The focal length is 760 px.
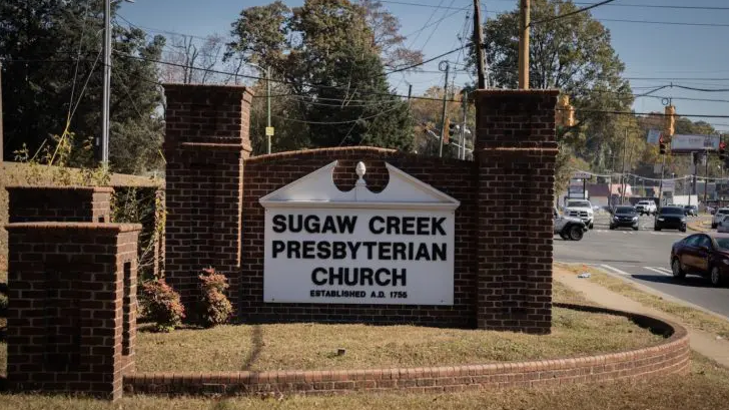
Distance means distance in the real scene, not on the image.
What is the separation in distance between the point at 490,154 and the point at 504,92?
0.80m

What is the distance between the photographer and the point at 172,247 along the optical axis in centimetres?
937

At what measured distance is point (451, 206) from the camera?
9.67m

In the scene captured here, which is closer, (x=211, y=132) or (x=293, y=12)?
(x=211, y=132)

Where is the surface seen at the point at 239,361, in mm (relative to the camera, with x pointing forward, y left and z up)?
(7199, 1190, -1491)

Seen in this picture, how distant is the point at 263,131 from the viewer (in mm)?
50333

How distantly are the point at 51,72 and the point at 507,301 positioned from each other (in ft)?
111

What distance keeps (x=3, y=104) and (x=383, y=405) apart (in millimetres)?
35843

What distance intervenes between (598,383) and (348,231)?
3.63 m

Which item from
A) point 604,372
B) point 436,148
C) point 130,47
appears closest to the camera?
point 604,372

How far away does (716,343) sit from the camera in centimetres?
1188

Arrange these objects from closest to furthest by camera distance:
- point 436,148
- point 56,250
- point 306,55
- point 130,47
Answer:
point 56,250, point 130,47, point 306,55, point 436,148

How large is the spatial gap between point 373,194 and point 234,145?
186cm

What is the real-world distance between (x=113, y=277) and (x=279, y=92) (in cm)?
4846

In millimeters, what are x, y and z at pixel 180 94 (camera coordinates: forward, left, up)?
(9469, 2307, 1383)

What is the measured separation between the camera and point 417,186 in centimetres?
973

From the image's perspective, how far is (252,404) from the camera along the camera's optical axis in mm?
6321

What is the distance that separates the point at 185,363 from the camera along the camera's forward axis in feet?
23.2

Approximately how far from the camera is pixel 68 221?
27.6 feet

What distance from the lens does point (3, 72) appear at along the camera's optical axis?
37.2 metres

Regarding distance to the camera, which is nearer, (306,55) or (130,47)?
(130,47)

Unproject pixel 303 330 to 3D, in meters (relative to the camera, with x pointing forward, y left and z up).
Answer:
(8.97, 0.72, -1.49)

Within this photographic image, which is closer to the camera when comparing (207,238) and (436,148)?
(207,238)
